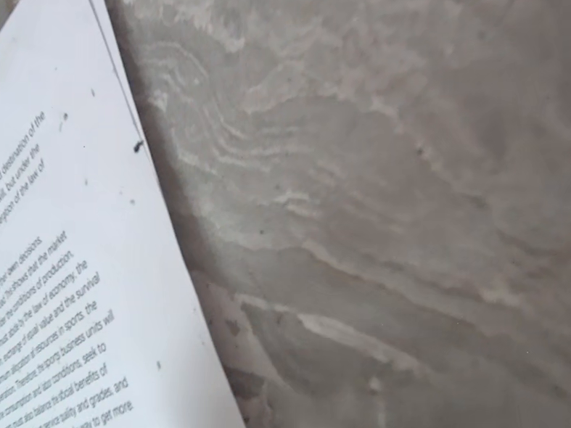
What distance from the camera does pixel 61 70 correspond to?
0.437 ft

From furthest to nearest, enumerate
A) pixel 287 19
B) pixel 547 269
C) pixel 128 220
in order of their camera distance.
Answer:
pixel 128 220
pixel 287 19
pixel 547 269

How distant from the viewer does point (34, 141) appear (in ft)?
0.469

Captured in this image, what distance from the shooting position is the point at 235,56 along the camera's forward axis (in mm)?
107

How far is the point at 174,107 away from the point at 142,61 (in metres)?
0.016

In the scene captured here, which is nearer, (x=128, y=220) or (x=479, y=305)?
(x=479, y=305)

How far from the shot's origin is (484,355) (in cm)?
8.3

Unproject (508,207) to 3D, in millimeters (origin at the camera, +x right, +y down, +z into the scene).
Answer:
(32, 0, 82)

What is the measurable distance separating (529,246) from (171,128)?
76 millimetres

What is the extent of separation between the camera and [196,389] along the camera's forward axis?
11.1 centimetres

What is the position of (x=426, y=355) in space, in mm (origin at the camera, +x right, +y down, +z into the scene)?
(23, 23, 87)

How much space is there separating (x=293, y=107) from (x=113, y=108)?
0.052m

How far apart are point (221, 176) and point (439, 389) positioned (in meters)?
0.058

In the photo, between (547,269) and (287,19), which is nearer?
(547,269)

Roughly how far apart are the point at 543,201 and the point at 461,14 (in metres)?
0.029

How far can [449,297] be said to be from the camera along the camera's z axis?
0.086 m

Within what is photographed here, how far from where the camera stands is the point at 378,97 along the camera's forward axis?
0.301 ft

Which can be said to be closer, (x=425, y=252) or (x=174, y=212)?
(x=425, y=252)

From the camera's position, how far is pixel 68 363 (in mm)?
137

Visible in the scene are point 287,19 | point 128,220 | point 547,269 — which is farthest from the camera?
point 128,220

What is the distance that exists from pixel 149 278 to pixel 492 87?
8.1 cm

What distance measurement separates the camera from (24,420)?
151 mm

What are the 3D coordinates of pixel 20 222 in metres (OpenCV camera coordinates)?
(-0.089, 0.002, 0.150)
